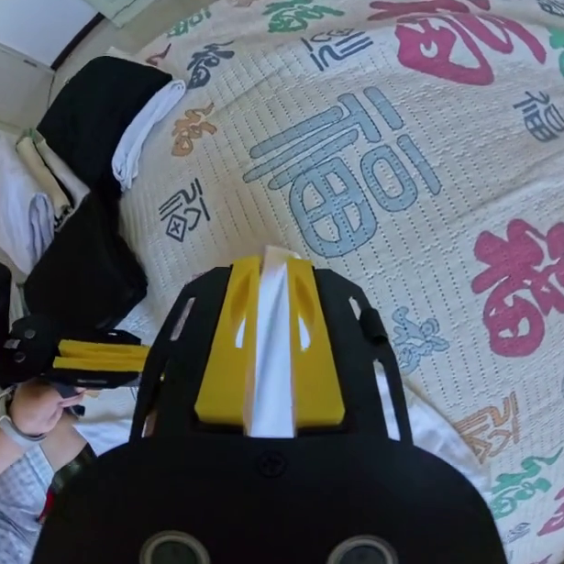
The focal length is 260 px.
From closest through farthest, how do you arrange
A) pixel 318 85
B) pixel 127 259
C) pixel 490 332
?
pixel 490 332 → pixel 318 85 → pixel 127 259

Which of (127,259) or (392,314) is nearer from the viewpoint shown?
(392,314)

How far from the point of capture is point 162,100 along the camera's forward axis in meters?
0.265

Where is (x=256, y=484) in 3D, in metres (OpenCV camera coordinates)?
(-0.005, 0.041, 0.043)

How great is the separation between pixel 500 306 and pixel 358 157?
19.6 cm

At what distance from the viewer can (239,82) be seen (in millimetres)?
247

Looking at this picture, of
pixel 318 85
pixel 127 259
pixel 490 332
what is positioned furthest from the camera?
pixel 127 259

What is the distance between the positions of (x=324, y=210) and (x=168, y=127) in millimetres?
240

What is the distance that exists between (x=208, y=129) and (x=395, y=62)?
228 millimetres

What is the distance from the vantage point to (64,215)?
31.3cm

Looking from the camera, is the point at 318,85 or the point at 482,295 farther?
the point at 318,85

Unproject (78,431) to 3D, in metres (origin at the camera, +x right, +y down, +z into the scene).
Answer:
(-0.424, 0.321, 0.387)

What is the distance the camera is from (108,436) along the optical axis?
1.141 feet

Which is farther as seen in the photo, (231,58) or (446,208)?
(231,58)

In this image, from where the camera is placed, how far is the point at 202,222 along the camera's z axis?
0.267m

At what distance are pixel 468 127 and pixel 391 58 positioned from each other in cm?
11.4

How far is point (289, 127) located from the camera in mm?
238

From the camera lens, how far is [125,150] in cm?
28.0

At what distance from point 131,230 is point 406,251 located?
334mm

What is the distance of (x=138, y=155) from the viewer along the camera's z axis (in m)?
0.302

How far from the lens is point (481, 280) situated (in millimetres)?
193

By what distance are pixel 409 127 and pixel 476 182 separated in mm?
84

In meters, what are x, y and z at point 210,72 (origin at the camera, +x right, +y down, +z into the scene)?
(-0.092, -0.267, 0.256)
